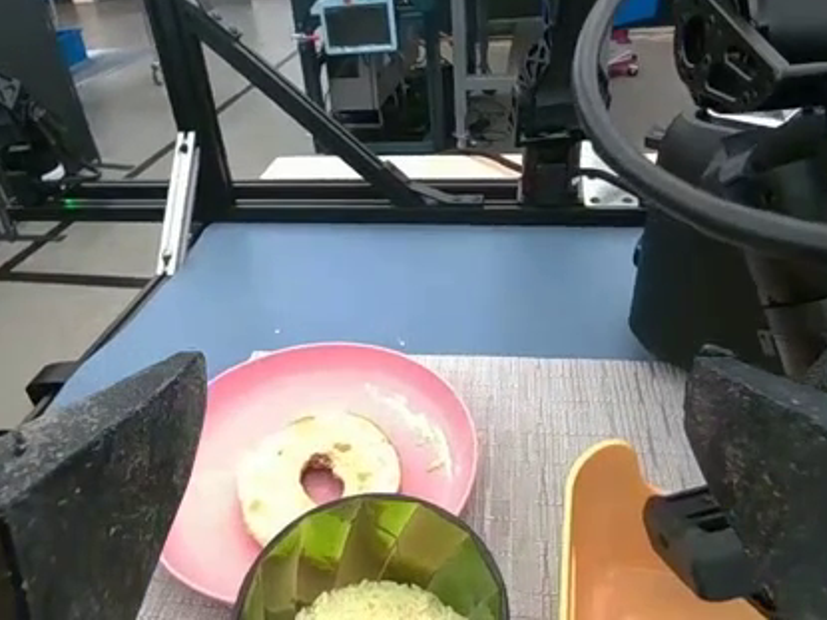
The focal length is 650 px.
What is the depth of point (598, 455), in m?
0.28
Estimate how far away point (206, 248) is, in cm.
65.5
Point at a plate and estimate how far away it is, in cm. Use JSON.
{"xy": [315, 379], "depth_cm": 44.0}
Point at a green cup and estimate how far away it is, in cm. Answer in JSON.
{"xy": [381, 537], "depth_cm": 24.4}
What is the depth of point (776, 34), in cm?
21.9
